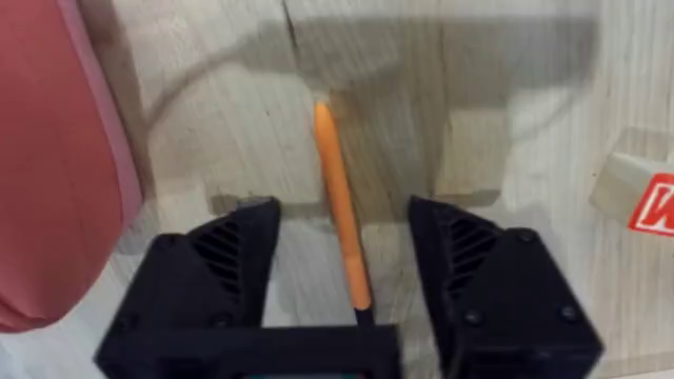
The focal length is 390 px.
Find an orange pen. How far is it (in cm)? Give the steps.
Pixel: (341, 200)
Endpoints: (318, 101), (363, 311)
Size in the image = sqrt((363 - 318)^2 + (311 - 101)^2) = 215 px
Physical size: about 11.8 cm
Distance = focal length * physical size / size in the image = 390 * 11.8 / 215 = 21.4 cm
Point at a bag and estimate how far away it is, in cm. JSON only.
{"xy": [53, 158], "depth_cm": 13.6}
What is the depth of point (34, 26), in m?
0.13
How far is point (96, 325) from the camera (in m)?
0.24
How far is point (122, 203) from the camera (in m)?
0.18
